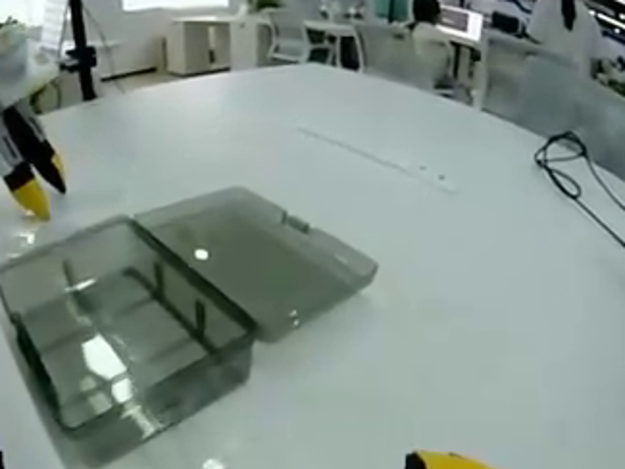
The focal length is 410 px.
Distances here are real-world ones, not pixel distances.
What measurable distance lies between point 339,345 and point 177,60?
4.98 m

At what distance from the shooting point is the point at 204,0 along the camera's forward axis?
15.367 feet

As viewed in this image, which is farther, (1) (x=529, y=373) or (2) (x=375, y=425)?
(1) (x=529, y=373)

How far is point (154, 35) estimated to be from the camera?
4453mm

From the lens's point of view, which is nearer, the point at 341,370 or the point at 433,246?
the point at 341,370

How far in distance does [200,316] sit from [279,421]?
0.281 feet

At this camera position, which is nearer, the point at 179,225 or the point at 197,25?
the point at 179,225

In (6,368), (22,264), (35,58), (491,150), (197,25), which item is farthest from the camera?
(197,25)

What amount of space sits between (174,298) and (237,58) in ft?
13.23

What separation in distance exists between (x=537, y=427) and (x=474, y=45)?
2685mm

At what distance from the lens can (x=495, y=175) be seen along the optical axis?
23.41 inches

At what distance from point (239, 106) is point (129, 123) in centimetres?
21.3

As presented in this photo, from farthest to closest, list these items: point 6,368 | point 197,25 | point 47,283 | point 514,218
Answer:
1. point 197,25
2. point 514,218
3. point 47,283
4. point 6,368

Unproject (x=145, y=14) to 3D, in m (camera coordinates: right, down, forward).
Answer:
(-1.872, -2.816, 4.237)

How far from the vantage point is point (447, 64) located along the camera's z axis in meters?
2.07

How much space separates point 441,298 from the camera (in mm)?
325

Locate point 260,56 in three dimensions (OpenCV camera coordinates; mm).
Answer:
(-412, -1710, 3635)

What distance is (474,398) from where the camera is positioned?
24.1 centimetres

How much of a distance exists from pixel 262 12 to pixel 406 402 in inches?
158.66

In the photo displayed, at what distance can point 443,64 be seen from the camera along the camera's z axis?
205.3 cm

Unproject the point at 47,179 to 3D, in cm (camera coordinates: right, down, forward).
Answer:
(-29.1, -6.9, 38.3)

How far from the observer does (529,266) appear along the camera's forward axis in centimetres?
38.8

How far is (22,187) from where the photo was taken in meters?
0.32
